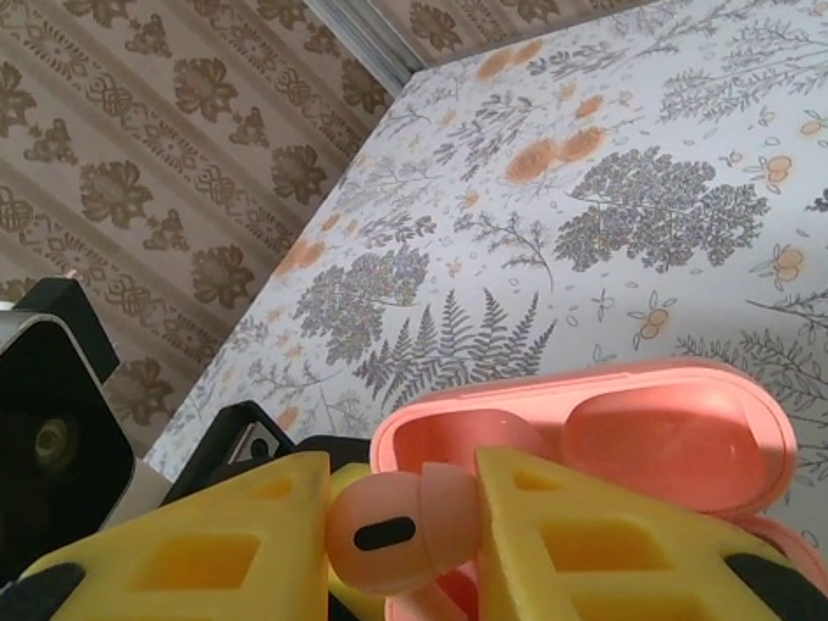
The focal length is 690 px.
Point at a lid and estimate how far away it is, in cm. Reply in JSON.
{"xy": [681, 432], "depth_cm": 9.7}
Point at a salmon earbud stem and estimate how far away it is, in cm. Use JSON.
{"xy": [400, 528], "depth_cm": 8.2}
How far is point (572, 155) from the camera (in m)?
0.456
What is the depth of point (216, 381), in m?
0.607
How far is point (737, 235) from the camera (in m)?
0.321
